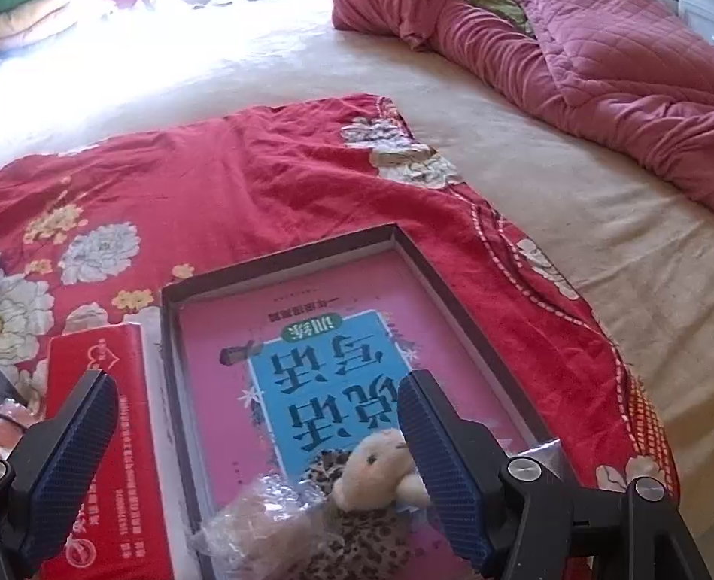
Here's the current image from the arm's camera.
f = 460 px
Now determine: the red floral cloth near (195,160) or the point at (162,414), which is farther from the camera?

the red floral cloth near (195,160)

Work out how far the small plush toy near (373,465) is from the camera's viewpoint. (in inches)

approx. 9.9 inches

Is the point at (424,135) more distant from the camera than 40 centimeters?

yes

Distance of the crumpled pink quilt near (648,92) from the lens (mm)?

approx. 570 millimeters

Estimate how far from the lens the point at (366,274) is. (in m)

approx. 0.424 meters

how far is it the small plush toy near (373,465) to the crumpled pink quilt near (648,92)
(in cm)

approx. 67.4 centimeters

